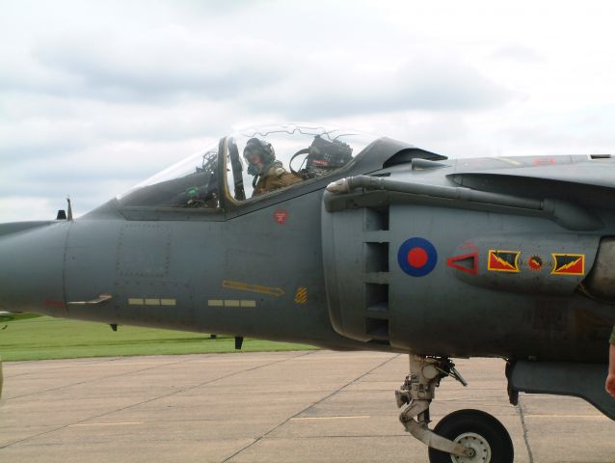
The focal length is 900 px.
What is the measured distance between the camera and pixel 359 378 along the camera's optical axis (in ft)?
50.3

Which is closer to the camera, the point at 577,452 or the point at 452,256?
the point at 452,256

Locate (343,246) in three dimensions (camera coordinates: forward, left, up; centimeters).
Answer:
(642, -26, -11)

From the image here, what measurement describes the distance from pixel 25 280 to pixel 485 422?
384 centimetres

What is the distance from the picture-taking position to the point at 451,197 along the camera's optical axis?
20.9ft

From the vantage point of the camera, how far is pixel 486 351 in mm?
6684

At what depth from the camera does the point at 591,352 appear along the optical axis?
651 cm

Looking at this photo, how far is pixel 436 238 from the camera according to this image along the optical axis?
6.33 m

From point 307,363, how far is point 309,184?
38.5 ft

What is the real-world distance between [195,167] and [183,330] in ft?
4.39

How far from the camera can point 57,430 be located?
37.3 ft

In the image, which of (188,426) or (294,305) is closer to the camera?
(294,305)

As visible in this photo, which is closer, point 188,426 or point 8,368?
point 188,426

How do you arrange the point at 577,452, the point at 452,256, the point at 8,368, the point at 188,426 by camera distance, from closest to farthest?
the point at 452,256
the point at 577,452
the point at 188,426
the point at 8,368

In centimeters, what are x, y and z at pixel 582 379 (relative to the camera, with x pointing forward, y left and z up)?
(664, -202, -109)

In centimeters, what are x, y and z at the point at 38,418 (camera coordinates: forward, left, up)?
(1263, 377, -261)

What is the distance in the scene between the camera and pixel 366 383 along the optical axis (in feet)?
47.8

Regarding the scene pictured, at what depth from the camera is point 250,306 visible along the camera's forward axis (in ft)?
23.1

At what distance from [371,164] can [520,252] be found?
59.6 inches

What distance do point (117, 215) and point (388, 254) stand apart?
2.44m

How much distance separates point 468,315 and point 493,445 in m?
1.28

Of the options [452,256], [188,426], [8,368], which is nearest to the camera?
[452,256]

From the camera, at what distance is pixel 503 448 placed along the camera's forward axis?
7.01m
